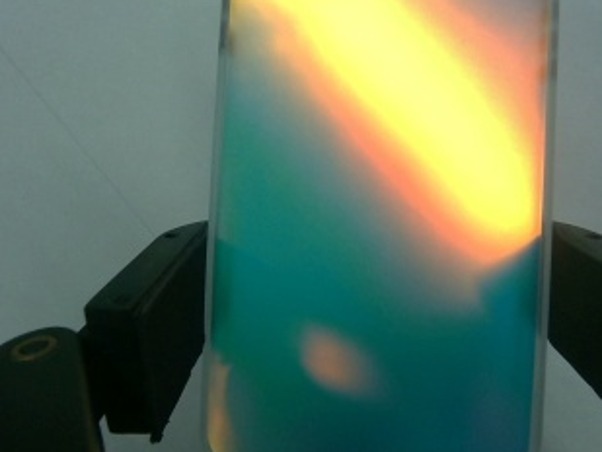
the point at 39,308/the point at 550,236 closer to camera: point at 550,236
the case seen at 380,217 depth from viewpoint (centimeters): 7.7
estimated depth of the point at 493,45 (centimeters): 7.8
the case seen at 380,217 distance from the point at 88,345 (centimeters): 5.1
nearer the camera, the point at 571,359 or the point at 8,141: point at 571,359
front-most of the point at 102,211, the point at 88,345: point at 88,345
